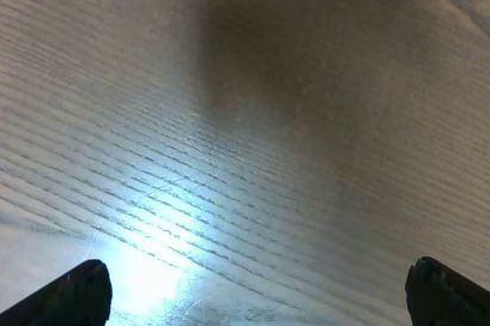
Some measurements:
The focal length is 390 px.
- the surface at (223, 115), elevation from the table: 0 millimeters.
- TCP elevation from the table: 117 millimeters.
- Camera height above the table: 207 millimeters.
